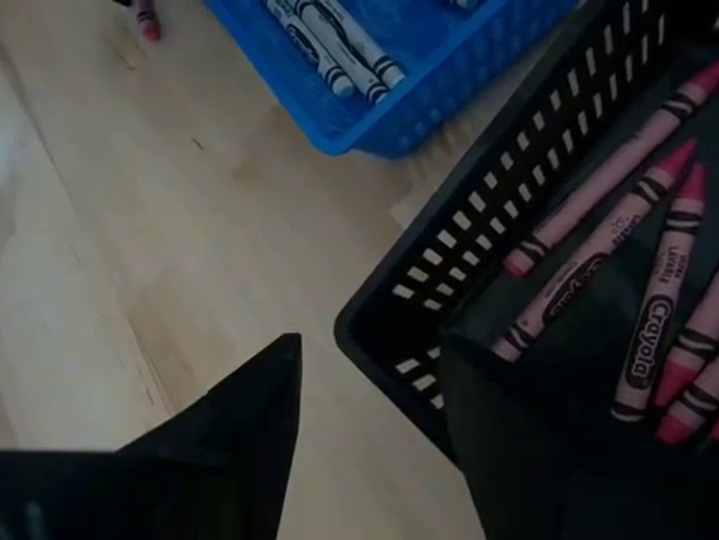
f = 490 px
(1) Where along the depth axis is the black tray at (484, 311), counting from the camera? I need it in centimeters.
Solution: 17.4 centimeters
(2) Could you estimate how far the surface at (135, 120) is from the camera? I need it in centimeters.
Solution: 26.1 centimeters
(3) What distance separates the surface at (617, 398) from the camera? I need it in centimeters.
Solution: 14.9 centimeters
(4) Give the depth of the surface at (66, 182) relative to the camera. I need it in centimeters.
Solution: 27.8 centimeters
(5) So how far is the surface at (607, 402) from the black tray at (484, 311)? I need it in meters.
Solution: 0.047 meters
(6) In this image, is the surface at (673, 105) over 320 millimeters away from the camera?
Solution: no
